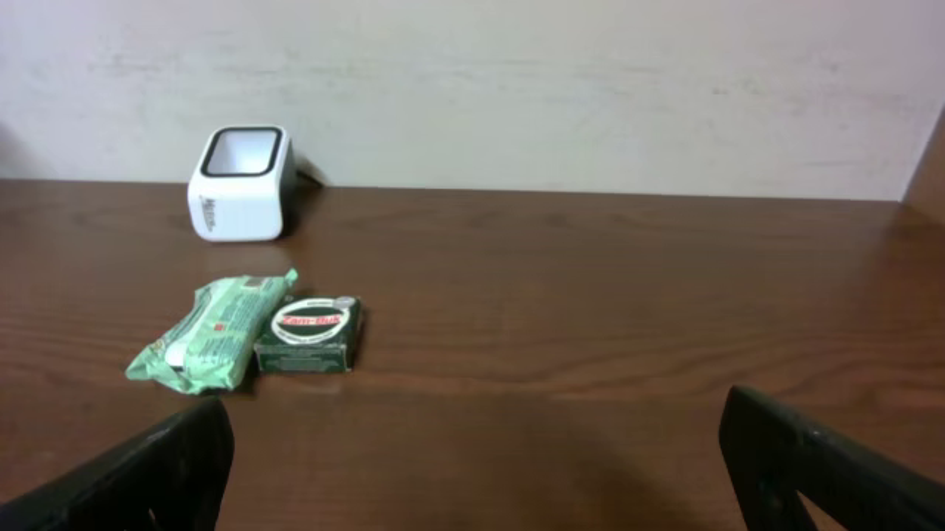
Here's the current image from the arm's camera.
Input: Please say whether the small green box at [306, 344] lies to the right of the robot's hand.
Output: no
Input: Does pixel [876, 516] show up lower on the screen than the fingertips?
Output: yes
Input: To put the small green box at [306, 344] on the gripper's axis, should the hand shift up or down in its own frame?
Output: down
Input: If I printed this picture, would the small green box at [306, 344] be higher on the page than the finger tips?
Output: yes
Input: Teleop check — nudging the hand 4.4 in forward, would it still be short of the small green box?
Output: yes
